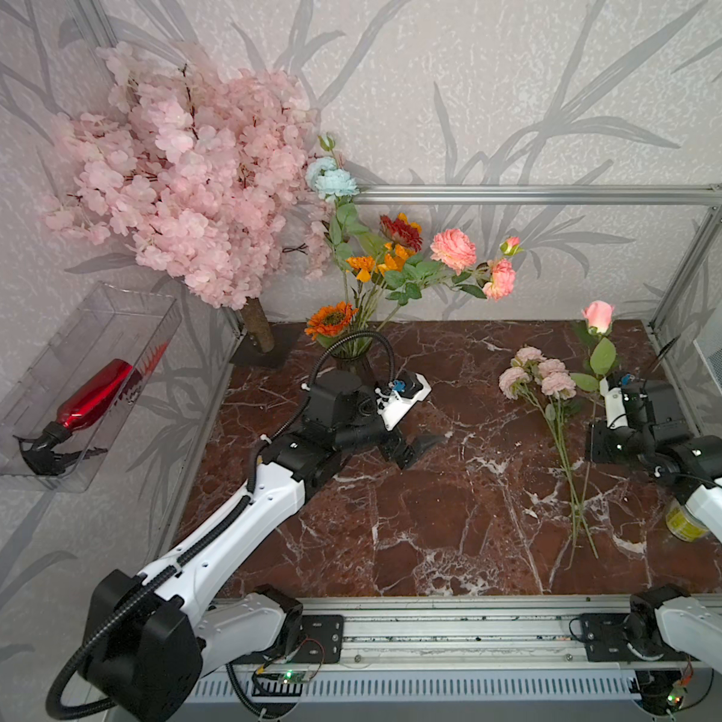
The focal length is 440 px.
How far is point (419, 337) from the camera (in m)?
1.211
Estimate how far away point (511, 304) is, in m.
1.234
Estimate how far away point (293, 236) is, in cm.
106.6
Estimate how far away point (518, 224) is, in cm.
105.2
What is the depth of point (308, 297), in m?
1.212
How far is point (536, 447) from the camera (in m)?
0.990
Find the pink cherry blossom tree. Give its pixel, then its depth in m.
(230, 210), 0.807 m
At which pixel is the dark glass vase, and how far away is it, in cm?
(346, 372), 63.7 cm
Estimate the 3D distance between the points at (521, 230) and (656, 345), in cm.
51.2
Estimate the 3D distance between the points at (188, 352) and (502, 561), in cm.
84.3
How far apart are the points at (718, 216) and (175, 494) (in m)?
1.349
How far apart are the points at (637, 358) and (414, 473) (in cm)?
66.3
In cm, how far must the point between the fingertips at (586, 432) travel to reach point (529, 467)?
19.8
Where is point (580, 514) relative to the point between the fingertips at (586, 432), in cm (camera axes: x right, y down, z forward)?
2.0, 17.8, 8.6
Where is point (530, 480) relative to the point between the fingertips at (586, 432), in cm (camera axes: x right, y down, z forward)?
-6.9, 12.3, 14.0
